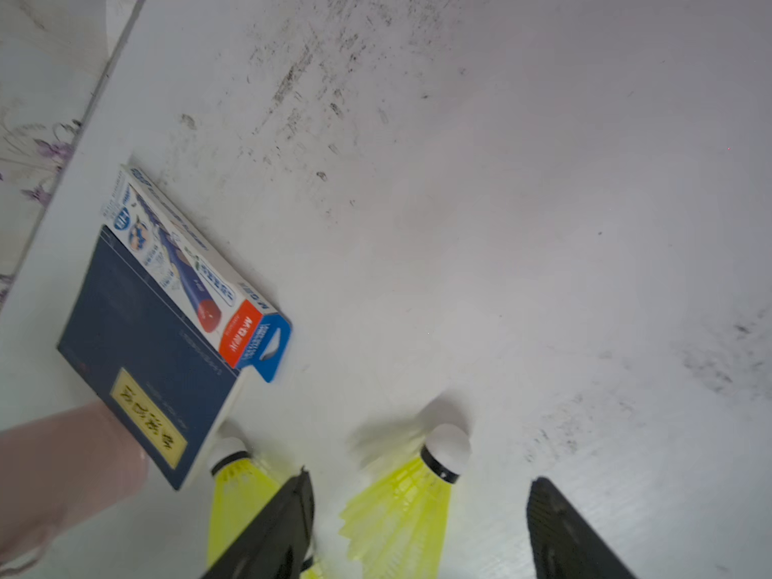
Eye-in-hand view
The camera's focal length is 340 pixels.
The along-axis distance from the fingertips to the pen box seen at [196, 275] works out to 173 mm.
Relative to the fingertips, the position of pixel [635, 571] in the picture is lower.
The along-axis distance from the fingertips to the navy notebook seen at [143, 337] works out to 182 mm.
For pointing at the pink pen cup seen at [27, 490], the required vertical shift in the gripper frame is down.
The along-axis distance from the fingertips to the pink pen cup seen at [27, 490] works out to 97 mm.
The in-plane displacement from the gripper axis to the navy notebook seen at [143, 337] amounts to 229 mm left and 66 mm down.
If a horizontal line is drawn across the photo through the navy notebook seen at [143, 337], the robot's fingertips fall below it.
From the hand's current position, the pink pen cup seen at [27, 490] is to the left.
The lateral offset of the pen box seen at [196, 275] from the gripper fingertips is 162 mm left.
